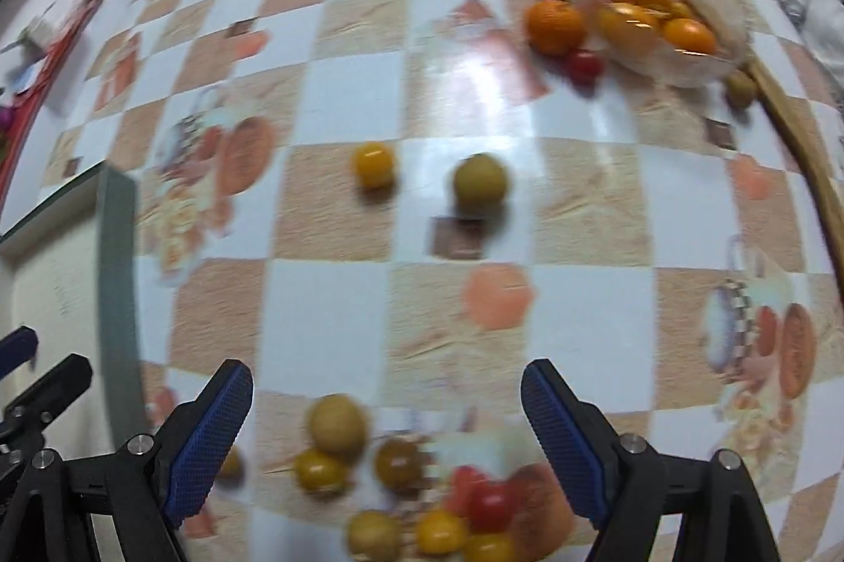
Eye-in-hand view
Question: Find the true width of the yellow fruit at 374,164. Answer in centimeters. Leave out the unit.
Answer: 2.0

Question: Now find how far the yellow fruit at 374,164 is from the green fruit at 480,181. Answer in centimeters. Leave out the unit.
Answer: 5.0

